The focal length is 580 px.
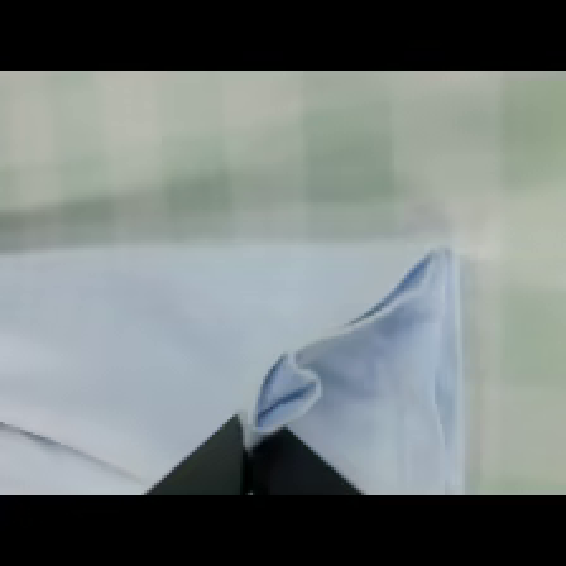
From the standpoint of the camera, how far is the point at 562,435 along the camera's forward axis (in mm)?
221

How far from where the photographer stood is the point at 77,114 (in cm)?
31.5

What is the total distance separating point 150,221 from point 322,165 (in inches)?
4.02

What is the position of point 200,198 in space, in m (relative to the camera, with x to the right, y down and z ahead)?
(-0.022, -0.057, 0.283)

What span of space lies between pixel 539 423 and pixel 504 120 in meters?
0.115

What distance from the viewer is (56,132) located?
12.84 inches

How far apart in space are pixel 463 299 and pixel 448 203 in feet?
0.124

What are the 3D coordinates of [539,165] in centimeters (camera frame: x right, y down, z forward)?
(10.2, -5.2, 20.3)

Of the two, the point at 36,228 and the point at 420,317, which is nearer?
the point at 420,317

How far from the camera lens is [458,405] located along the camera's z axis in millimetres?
239

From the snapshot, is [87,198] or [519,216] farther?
[87,198]

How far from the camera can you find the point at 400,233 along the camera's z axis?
23.5 centimetres

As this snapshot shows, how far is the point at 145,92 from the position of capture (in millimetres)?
287

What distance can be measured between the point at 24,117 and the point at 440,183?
9.56 inches

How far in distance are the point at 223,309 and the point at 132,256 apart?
6.3cm

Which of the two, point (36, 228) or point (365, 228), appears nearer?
point (365, 228)

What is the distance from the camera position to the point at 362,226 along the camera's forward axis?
24.3cm

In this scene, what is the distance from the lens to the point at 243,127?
0.261 m

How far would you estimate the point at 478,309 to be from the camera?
225 millimetres

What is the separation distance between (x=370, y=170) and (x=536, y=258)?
0.071 metres

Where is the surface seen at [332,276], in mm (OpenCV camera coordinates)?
(38, -17, 258)
